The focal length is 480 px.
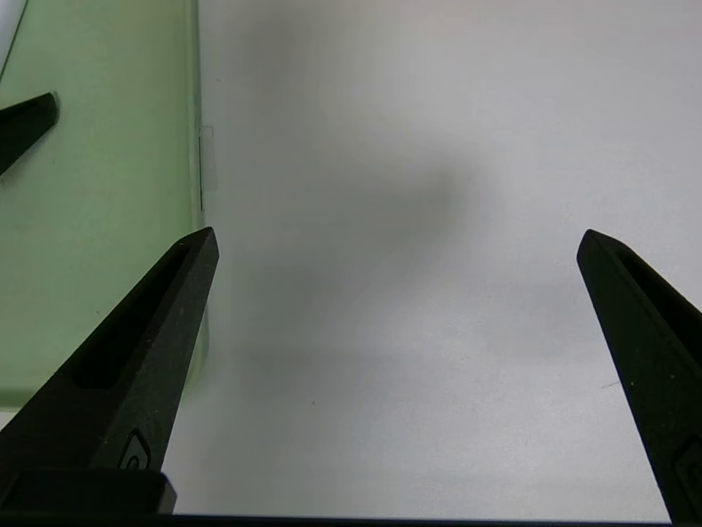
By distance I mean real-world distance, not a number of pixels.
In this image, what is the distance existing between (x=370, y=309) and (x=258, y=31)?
145mm

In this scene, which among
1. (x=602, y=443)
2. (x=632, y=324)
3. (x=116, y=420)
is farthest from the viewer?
(x=602, y=443)

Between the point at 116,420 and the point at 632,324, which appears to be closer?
the point at 116,420

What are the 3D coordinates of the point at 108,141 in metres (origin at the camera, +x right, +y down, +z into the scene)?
(-0.121, -0.061, 0.237)

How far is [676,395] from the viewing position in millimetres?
84

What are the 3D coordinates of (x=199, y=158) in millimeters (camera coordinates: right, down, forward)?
(-74, -52, 235)

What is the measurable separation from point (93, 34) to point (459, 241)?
20.6 centimetres

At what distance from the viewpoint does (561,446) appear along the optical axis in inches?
8.77

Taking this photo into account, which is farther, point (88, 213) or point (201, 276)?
point (88, 213)

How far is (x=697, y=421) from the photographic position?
78 mm

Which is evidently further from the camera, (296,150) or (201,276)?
(296,150)

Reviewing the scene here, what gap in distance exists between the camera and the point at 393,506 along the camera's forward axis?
0.232 meters

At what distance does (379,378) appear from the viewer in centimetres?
23.1

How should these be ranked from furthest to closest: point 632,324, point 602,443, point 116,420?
point 602,443
point 632,324
point 116,420

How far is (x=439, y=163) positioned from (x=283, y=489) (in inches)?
7.01

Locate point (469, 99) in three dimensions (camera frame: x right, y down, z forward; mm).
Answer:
(55, -77, 223)

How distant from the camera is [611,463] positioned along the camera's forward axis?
22.0 centimetres

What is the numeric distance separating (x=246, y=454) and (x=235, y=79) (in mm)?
187

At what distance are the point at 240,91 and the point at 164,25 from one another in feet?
0.159

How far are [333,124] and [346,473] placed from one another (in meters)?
0.171

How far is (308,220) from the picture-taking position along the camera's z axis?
0.232 m

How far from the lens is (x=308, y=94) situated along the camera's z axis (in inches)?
9.07

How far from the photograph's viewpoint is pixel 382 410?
0.231 metres
